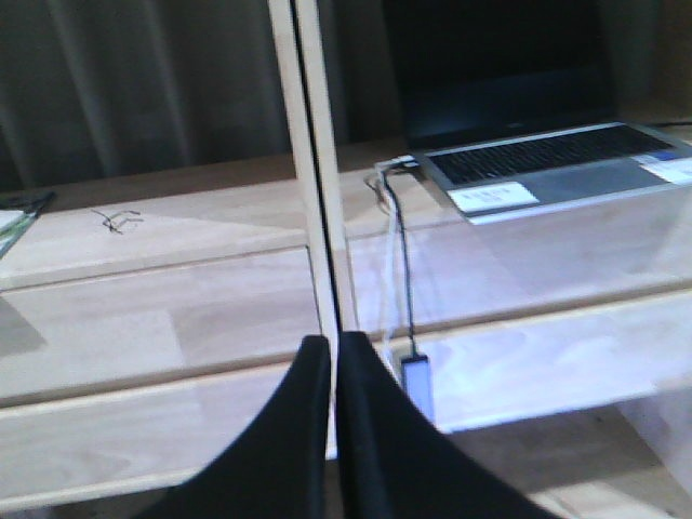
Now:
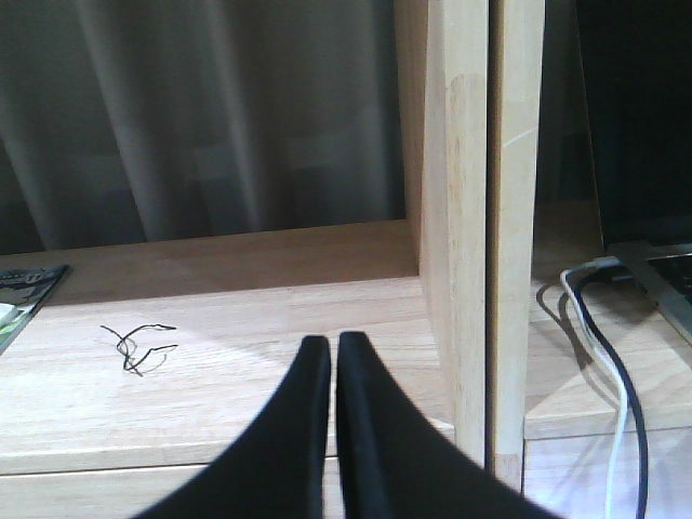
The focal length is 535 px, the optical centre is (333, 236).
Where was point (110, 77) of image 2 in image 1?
[77, 58]
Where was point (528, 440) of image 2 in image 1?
[348, 239]
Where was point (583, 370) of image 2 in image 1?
[380, 205]
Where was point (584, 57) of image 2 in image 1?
[390, 36]
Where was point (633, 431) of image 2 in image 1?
[397, 225]
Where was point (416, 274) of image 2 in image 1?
[297, 175]
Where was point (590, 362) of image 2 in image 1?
[385, 202]
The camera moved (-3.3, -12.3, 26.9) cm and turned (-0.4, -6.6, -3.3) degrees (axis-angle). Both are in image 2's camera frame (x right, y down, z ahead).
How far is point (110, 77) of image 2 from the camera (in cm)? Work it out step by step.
Match in image 1: (77, 58)
Lens distortion: small
Corrected for the turn = (77, 58) rotated by (0.4, 6.6, 3.3) degrees = (159, 50)
Disparity in x = 159 - 110 = 49 px
Pixels from centre = 159 - 333 = -174 px
Depth = (focal length × move right - pixels from centre × move ahead) / disparity = (535 × (-3.3) - (-174) × 26.9) / 49 = (-1765.5 - (-4680.6)) / 49 = 2915.1 / 49 = 59.5 cm
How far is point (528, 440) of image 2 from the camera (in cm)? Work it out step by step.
Match in image 1: (348, 239)
Lens distortion: small
Corrected for the turn = (348, 239) rotated by (0.4, 6.6, 3.3) degrees = (410, 238)
Disparity in y = 238 - 440 = -202 px
Pixels from centre = 238 - 236 = 2 px
Depth = (focal length × move down - pixels from centre × move ahead) / disparity = (535 × (-12.3) - 2 × 26.9) / (-202) = (-6580.5 - 53.8) / (-202) = -6634.3 / (-202) = 32.8 cm
